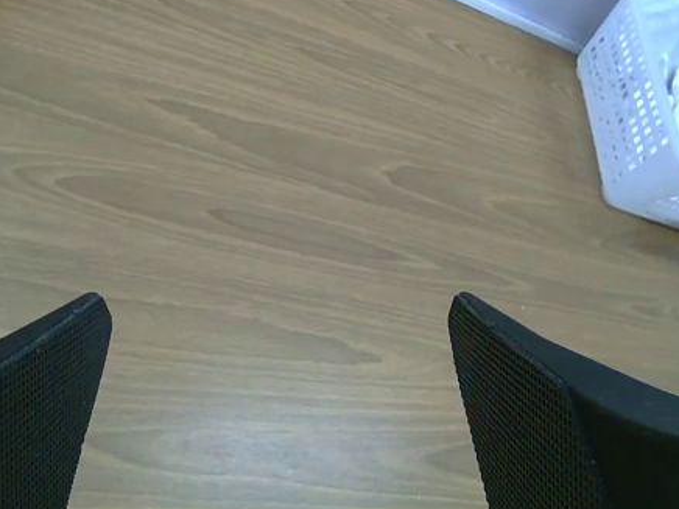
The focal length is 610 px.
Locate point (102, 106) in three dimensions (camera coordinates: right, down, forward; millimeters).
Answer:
(-154, -96, 382)

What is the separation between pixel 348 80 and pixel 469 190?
0.458ft

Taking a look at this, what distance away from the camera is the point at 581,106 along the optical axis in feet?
2.200

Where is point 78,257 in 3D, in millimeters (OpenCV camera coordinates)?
(-150, 2, 341)

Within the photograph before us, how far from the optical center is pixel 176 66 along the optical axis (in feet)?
1.389

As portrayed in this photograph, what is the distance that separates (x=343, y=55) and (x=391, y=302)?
0.218 meters

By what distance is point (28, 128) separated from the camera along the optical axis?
35.3cm

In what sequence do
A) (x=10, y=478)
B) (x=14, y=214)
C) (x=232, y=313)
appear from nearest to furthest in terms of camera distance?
(x=10, y=478) → (x=14, y=214) → (x=232, y=313)

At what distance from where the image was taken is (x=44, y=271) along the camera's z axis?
0.329 m

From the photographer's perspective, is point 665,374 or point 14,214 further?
point 665,374

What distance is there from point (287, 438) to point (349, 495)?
52 millimetres

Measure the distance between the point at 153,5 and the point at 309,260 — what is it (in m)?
0.220

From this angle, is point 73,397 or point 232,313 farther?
point 232,313

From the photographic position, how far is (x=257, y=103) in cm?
44.7

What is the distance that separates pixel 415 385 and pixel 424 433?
0.105 feet

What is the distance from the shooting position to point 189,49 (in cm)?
43.4

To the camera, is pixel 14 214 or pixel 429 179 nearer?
pixel 14 214

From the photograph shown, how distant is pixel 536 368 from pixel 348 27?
481 mm

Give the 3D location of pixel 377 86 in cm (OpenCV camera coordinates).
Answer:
(3.2, -14.4, 51.8)

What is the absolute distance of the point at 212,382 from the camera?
0.355m

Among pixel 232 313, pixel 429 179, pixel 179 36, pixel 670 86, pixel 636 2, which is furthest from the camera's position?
pixel 670 86

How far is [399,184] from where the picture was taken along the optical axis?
48.9cm

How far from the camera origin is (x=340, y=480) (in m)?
0.374
